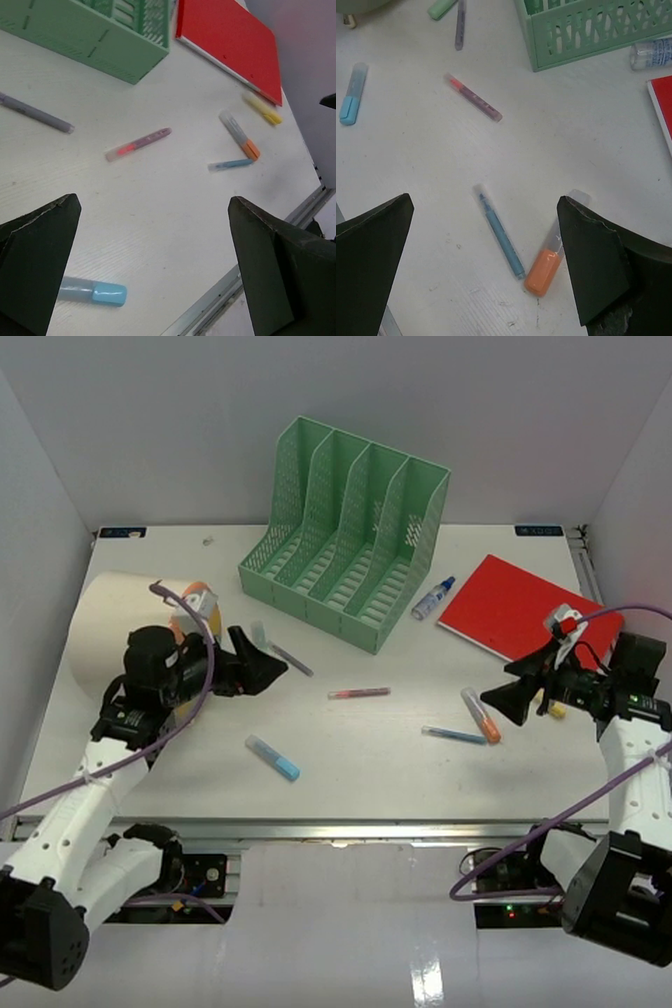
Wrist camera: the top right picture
Prompt: Estimate the distance between the camera and the orange highlighter at x=551, y=256.
Response: Maybe 28.0 centimetres.

Prompt: Estimate the distance between the camera and the surface at x=649, y=152.
Response: Maybe 31.3 centimetres.

Prompt: Estimate the distance between the camera and the blue pen at x=500, y=231.
Response: Maybe 30.7 centimetres.

Prompt: Estimate the distance between the camera and the surface at x=415, y=98.
Response: Maybe 41.9 centimetres.

Prompt: Estimate the distance between the camera and the surface at x=336, y=89.
Response: Maybe 46.7 centimetres.

